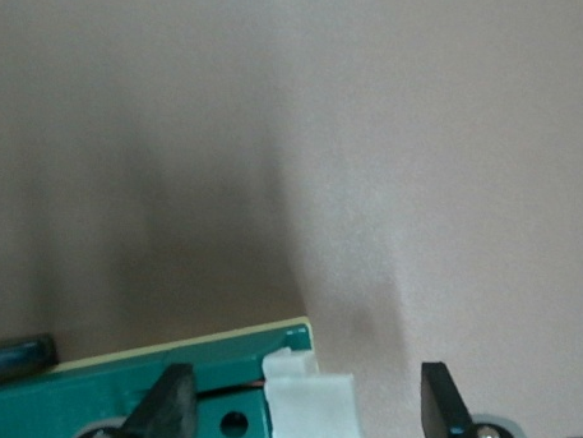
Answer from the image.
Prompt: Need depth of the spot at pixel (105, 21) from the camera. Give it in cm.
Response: Close to 21.1 cm.

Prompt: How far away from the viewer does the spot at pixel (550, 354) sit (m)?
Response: Around 0.212 m.

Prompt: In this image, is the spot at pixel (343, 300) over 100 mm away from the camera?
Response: yes

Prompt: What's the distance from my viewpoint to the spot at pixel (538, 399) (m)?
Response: 0.211 m, roughly.

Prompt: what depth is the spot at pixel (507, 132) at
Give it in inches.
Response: Around 8.5 in.

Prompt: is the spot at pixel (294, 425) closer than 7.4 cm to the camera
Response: no

